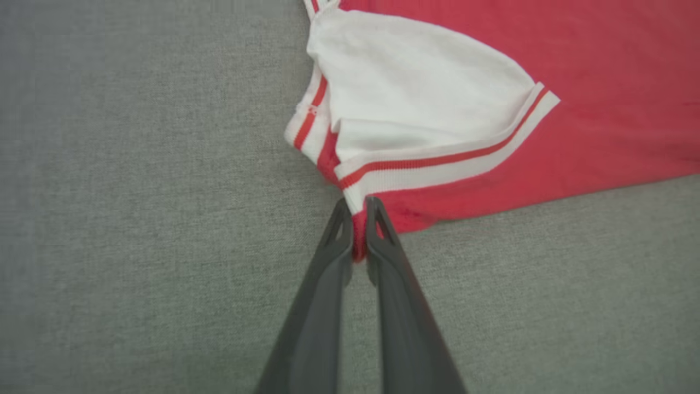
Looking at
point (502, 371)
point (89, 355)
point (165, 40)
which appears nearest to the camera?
point (89, 355)

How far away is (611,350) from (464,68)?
0.18m

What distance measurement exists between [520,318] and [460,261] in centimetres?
4.0

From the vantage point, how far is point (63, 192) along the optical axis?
0.12 metres

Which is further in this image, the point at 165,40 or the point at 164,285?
the point at 165,40

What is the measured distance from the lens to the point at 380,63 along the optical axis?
0.493ft

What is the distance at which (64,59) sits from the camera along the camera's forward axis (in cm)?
13.6

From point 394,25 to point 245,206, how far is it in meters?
0.13

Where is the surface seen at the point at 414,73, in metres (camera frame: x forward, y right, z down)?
(0.151, 0.038, -0.067)

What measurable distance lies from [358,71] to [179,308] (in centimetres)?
14.4

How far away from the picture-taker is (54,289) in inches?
4.17

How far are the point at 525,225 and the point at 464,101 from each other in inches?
3.01

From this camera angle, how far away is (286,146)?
0.14 meters

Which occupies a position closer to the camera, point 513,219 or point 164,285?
point 164,285

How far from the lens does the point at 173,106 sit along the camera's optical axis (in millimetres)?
134

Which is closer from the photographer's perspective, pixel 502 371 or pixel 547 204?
pixel 502 371

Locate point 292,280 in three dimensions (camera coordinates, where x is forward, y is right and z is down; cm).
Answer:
(12.0, -2.6, 4.1)

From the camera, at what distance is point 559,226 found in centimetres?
14.6

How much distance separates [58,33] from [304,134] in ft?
0.52

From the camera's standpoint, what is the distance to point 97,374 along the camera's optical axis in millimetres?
101

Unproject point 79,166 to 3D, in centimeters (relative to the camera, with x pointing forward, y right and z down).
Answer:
(12.0, -12.8, -1.1)

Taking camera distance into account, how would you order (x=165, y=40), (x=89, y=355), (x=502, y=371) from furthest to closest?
(x=165, y=40), (x=502, y=371), (x=89, y=355)

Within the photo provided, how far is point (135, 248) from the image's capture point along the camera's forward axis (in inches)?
4.51
